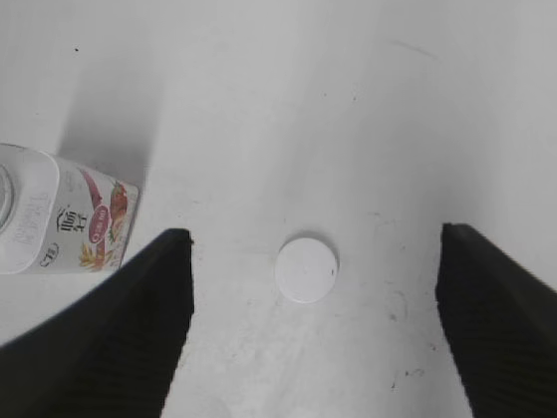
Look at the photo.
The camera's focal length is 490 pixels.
Aligning the claw with the round white cap @ <306, 267> in the gripper's frame takes 0.4cm to the left and 11.5cm down.
Straight-line range from the fingertips to the bottle @ <67, 212>: 16.0cm.
In this image, the depth of the round white cap @ <306, 267> is roughly 30.6cm.
